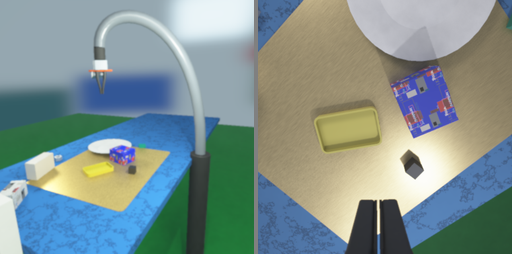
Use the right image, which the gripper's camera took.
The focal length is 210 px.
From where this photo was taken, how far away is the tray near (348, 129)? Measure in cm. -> 39.0
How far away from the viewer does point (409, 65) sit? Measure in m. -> 0.363
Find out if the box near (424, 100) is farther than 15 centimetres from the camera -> yes
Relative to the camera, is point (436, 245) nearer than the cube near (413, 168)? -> no
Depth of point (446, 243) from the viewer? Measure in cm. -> 147.5
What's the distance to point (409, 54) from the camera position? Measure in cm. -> 34.1
